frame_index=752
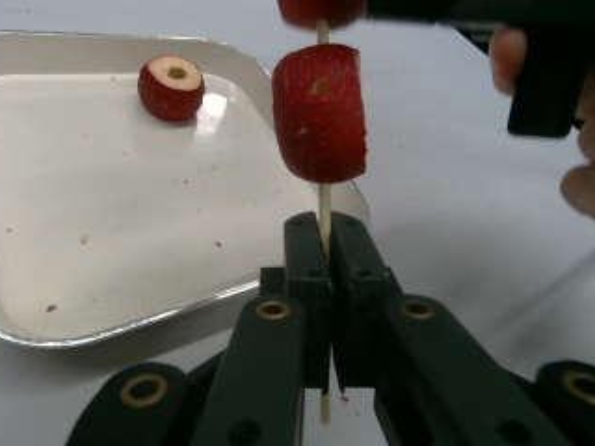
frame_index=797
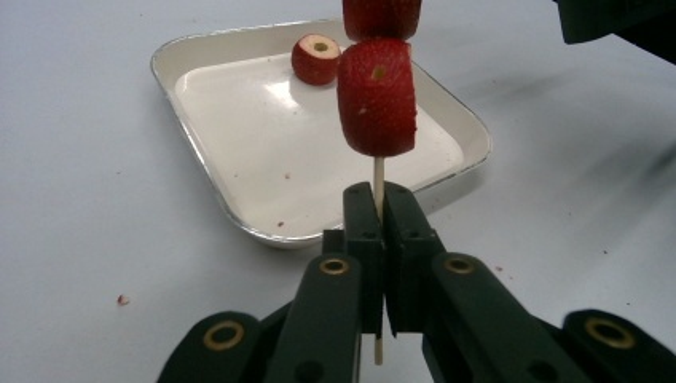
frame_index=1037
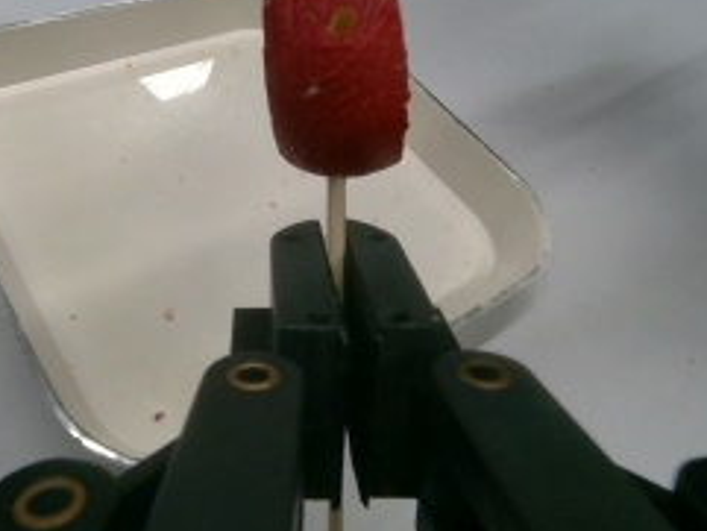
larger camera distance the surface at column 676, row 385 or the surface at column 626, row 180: surface at column 626, row 180
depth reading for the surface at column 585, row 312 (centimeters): 20.8
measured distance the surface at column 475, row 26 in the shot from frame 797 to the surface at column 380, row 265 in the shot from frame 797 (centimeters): 33.6
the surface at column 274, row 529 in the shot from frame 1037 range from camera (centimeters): 5.0
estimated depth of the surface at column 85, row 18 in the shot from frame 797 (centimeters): 22.3
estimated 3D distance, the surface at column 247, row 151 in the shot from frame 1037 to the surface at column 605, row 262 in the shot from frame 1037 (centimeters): 12.4
